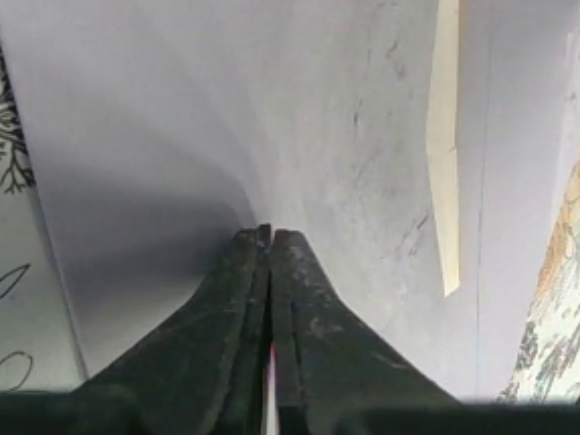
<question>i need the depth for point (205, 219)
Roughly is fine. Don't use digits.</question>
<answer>Six inches</answer>
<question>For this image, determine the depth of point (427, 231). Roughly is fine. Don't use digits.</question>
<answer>Eight inches</answer>
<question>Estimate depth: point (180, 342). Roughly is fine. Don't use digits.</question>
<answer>Four inches</answer>
